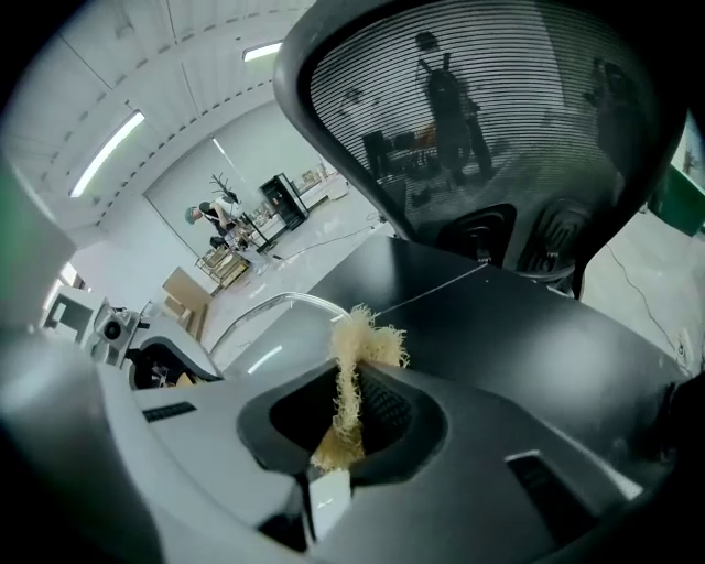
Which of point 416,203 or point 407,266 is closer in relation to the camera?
point 407,266

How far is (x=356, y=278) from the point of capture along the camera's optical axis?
20.4cm

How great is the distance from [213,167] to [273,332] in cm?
394.9

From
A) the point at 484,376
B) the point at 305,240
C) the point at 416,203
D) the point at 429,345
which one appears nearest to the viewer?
the point at 484,376

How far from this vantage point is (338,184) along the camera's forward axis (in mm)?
3164

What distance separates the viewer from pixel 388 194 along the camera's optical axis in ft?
0.659

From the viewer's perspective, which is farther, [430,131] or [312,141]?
[312,141]

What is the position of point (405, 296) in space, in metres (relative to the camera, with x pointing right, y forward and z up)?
(0.052, 0.156, -0.018)

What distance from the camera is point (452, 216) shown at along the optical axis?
21.8cm

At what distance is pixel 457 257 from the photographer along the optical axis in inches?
6.12

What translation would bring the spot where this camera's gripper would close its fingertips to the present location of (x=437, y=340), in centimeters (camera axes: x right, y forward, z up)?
(7.3, 0.9, 0.4)

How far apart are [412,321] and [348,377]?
7.6 centimetres

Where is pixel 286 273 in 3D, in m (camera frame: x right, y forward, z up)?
(-0.828, 2.027, 0.051)

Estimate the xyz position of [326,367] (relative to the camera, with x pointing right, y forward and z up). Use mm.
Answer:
(-14, 86, -51)

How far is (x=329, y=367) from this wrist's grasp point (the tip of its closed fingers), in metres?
0.021

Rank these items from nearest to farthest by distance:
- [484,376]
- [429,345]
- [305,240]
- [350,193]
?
1. [484,376]
2. [429,345]
3. [305,240]
4. [350,193]

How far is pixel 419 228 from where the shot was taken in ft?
0.801

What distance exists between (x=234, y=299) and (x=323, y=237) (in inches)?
69.17

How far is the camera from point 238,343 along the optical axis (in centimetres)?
154.1

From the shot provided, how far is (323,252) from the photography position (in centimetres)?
196.3

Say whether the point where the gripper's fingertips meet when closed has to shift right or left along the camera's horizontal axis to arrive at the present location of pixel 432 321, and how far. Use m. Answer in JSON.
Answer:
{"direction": "right", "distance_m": 0.073}

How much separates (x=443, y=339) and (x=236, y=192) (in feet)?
12.868

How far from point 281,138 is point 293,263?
9.313 feet

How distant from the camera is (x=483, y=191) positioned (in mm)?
170

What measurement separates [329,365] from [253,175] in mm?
3923

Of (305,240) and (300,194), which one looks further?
(300,194)

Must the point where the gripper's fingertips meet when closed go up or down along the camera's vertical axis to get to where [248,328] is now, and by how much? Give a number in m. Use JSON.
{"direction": "down", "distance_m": 0.517}
